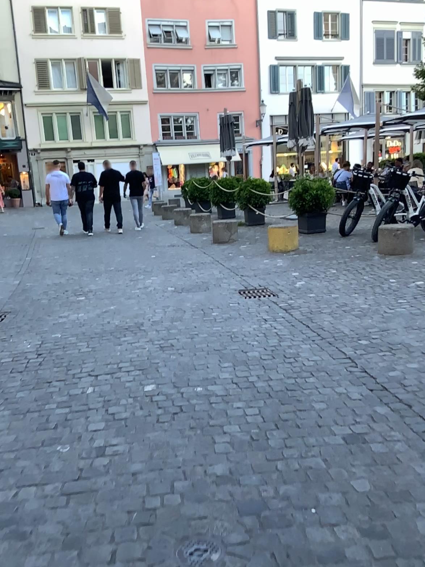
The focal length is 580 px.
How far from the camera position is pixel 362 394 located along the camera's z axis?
332cm

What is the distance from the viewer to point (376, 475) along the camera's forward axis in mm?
2387

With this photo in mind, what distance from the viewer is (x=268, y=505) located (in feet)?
7.20

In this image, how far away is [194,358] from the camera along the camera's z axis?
4.14 m

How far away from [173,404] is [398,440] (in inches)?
48.8

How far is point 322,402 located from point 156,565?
1586 mm

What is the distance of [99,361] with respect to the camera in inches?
166

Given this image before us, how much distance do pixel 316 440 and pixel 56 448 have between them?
1267mm

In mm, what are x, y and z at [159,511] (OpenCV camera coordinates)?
(-204, 875, 2199)

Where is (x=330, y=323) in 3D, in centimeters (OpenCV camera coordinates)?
(100, 34, 489)

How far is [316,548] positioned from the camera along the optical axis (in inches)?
75.8

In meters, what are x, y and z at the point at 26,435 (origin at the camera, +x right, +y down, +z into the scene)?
(-0.98, 0.80, 3.00)

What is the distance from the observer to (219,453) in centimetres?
265

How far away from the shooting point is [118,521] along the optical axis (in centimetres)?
214

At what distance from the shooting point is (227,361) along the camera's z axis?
4048 millimetres
